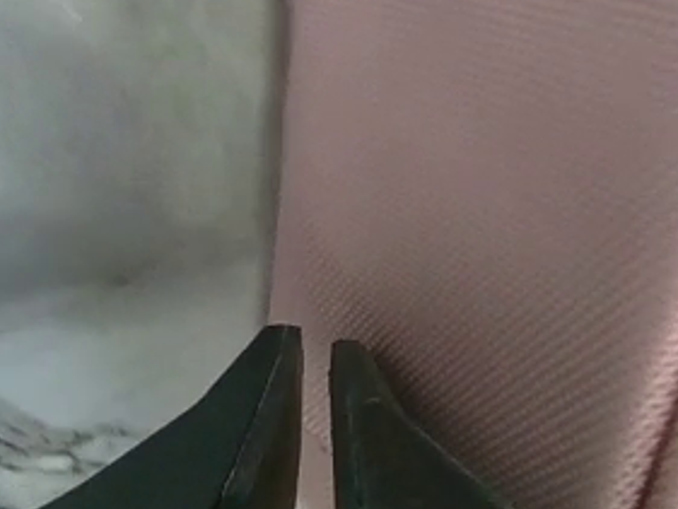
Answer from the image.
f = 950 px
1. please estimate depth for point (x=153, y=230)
approximately 0.158 metres
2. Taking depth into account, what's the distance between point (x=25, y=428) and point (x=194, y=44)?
approximately 0.074 metres
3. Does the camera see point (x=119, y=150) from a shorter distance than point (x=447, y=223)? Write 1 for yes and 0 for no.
0
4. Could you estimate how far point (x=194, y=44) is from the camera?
approximately 0.144 metres
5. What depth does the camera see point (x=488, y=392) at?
approximately 0.119 metres
